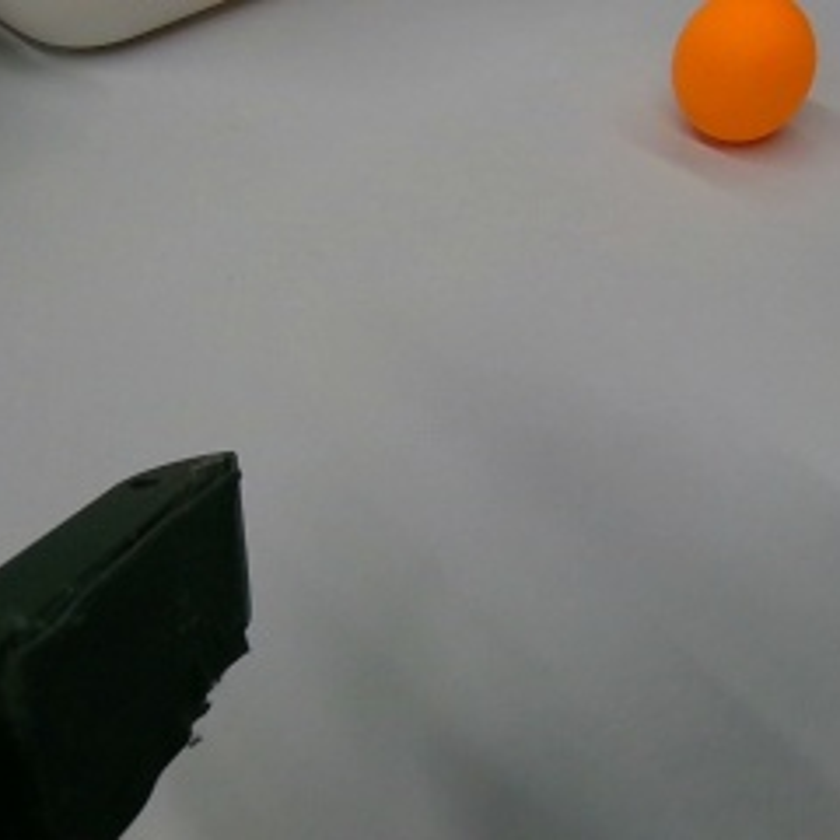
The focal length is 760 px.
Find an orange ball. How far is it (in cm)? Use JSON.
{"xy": [747, 43], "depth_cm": 20.2}
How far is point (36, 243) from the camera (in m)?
0.21
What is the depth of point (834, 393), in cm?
16.6
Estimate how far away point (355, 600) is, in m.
0.14
